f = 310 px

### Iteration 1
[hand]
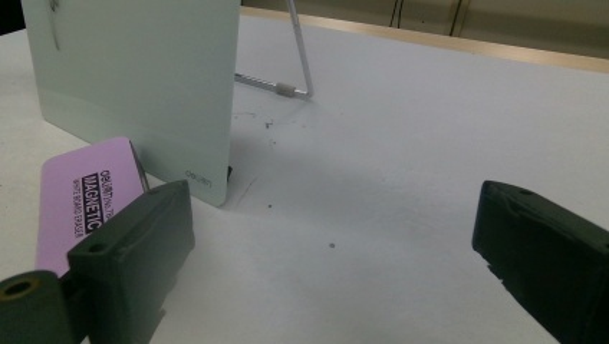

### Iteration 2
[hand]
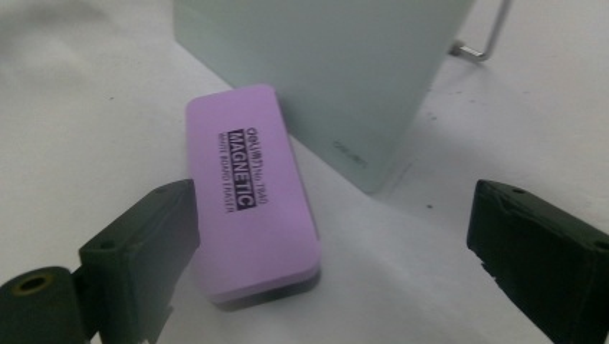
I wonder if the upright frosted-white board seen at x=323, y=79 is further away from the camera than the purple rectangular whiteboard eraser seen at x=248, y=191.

yes

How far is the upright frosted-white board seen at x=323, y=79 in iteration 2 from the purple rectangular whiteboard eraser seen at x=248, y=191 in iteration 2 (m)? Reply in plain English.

About 0.069 m apart.

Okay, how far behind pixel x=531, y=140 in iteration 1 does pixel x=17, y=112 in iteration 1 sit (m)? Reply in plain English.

Something like 0.046 m.

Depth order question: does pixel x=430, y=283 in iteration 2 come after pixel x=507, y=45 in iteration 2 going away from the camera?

no

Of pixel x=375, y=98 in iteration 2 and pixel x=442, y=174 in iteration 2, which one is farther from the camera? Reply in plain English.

Looks like pixel x=442, y=174 in iteration 2.

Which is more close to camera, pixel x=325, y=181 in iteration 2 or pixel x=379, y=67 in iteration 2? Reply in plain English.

It looks like pixel x=379, y=67 in iteration 2 is nearer.

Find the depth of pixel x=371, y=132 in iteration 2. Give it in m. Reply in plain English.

About 0.148 m from the camera.

